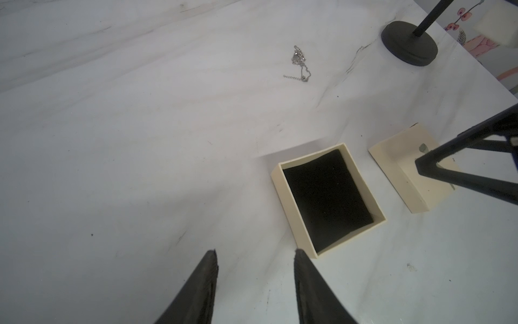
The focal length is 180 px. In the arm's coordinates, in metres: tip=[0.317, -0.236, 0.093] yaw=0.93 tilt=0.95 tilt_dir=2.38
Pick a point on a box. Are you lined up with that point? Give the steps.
Box: at (292, 213)
Going straight down, the gripper lands at: (241, 259)
Error right in the image ≈ 0.047 m
Error up in the image ≈ 0.037 m
Image right, in the arm's axes = (cos(yaw), sin(yaw)) = (cos(0.93), sin(0.93)) = (0.598, 0.802)
Image up, in the arm's axes = (-sin(yaw), cos(yaw)) = (-0.802, 0.598)
Move = error right · image right + error up · image up = 0.047 · (0.598, 0.802) + 0.037 · (-0.802, 0.598) = (-0.002, 0.060) m
Goal = tip + move = (0.317, -0.236) + (-0.002, 0.060) = (0.315, -0.176) m
Length of the move = √((-0.002)² + 0.060²) = 0.060 m
Lined up (within 0.02 m)? 0.060 ≥ 0.02, so no
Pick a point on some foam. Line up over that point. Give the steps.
Foam: at (328, 196)
Going straight down, the gripper lands at: (241, 259)
Error right in the image ≈ 0.090 m
Error up in the image ≈ 0.056 m
Image right, in the arm's axes = (cos(yaw), sin(yaw)) = (cos(0.93), sin(0.93)) = (0.598, 0.802)
Image up, in the arm's axes = (-sin(yaw), cos(yaw)) = (-0.802, 0.598)
Move = error right · image right + error up · image up = 0.090 · (0.598, 0.802) + 0.056 · (-0.802, 0.598) = (0.009, 0.106) m
Goal = tip + move = (0.317, -0.236) + (0.009, 0.106) = (0.326, -0.130) m
Length of the move = √(0.009² + 0.106²) = 0.106 m
Already lined up (within 0.02 m)? 0.106 ≥ 0.02, so no
